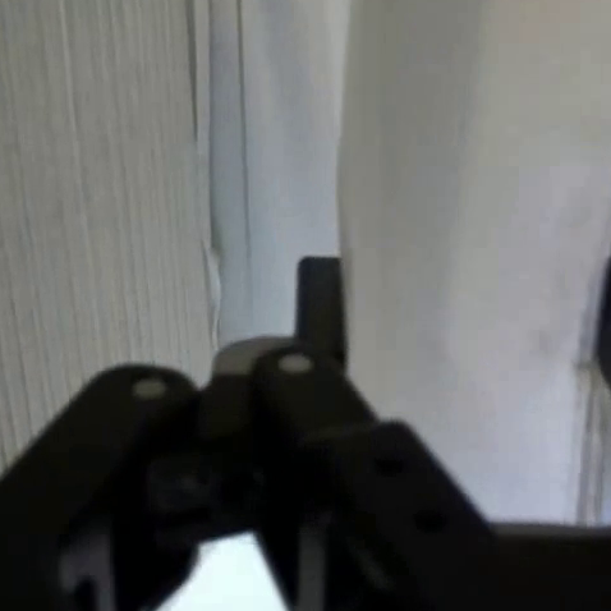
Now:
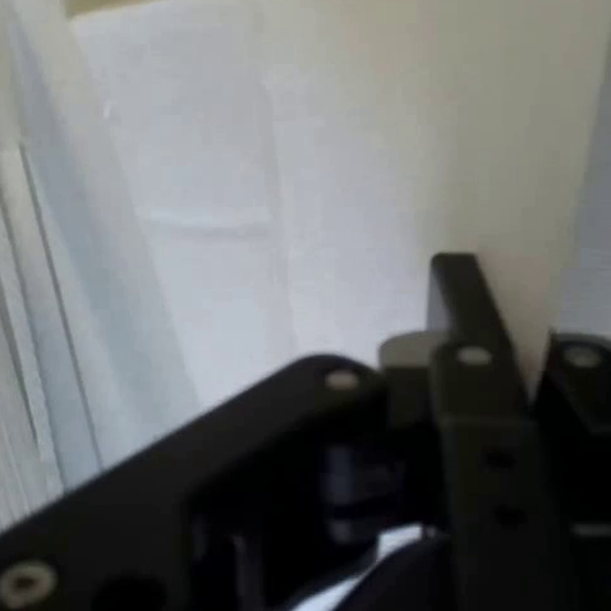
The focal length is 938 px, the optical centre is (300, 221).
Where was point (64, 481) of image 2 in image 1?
[211, 182]
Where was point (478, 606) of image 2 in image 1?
on the gripper
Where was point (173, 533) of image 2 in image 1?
on the gripper
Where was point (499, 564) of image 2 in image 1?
on the gripper
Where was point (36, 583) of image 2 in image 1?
on the gripper
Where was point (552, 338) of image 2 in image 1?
on the gripper
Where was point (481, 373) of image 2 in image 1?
on the gripper
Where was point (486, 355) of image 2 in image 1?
on the gripper
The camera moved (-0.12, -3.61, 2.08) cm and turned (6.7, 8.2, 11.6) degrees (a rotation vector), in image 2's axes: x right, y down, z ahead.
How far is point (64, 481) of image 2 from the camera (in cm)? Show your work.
In image 1: (211, 182)
Lens distortion: small
With the camera's turn undone = (211, 182) rotated by (-6.7, -8.2, -11.6) degrees = (78, 325)
Shift in y = 325 - 481 = -156 px
Pixels from centre = 325 - 221 = 104 px
Depth = (focal length * move down - pixels from centre * move ahead) / shift = (938 * (-3.61) - 104 * 2.08) / (-156) = (-3386.18 - 216.32) / (-156) = -3602.5 / (-156) = 23.1 cm
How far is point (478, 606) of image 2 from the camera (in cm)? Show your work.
In image 1: it moves with the camera, so can't triangulate
Depth by eye ≈ 7.4 cm
